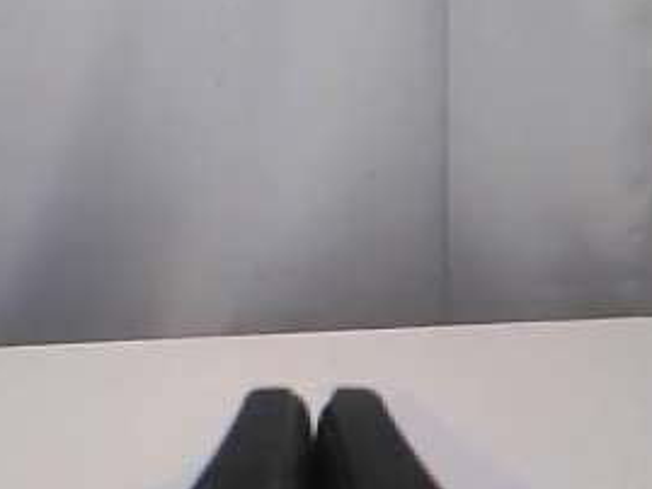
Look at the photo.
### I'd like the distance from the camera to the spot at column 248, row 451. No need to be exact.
10 centimeters

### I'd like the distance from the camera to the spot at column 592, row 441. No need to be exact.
57 centimeters

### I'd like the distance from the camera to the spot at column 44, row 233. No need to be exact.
82 centimeters

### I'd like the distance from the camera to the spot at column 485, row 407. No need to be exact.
61 centimeters

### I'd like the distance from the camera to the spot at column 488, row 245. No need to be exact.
78 centimeters

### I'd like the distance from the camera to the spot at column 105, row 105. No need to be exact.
79 centimeters

